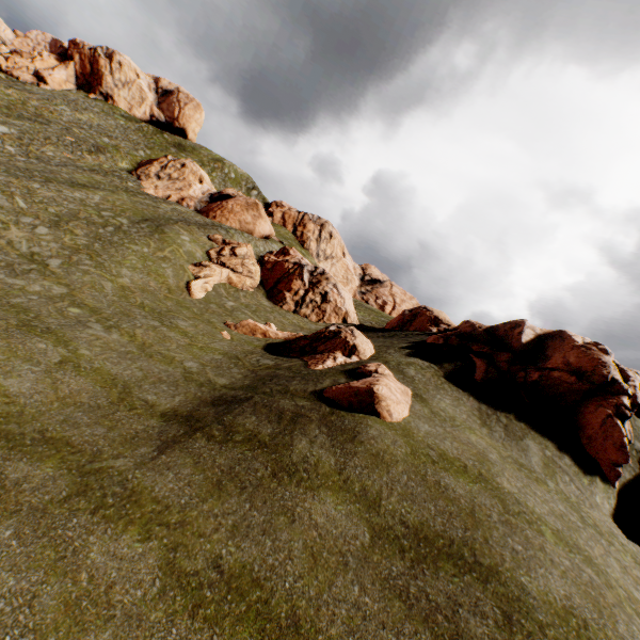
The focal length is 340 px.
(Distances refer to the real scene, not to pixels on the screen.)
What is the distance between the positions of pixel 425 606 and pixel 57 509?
8.03 metres

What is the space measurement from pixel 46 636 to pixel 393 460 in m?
8.44

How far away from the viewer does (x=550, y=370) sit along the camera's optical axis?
56.5 feet

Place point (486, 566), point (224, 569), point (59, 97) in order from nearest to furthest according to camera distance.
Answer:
point (224, 569), point (486, 566), point (59, 97)

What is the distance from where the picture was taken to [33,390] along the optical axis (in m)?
10.5

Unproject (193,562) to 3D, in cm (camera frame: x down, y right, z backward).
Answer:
(498, -259, -698)

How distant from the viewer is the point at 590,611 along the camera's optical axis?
26.3 ft

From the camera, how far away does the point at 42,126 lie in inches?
1737

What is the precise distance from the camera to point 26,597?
5666 mm

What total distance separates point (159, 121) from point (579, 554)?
294 feet

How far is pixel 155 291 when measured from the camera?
22.9 meters

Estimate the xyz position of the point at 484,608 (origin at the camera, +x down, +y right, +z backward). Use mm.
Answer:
(6250, 3571, -7379)

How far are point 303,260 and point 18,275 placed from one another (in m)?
25.3

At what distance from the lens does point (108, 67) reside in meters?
67.7

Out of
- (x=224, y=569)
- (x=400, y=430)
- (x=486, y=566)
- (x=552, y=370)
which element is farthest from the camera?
(x=552, y=370)

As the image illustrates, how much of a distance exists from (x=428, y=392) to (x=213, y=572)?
11.7 metres

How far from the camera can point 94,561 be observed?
255 inches

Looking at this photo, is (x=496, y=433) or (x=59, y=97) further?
(x=59, y=97)

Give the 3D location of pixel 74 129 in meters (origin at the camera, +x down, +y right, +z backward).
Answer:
(-27.63, -35.68, -49.56)

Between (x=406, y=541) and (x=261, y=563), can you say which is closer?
(x=261, y=563)

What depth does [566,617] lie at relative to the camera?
25.1 feet

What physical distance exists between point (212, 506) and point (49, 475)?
381cm

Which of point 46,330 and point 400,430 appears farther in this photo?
point 46,330
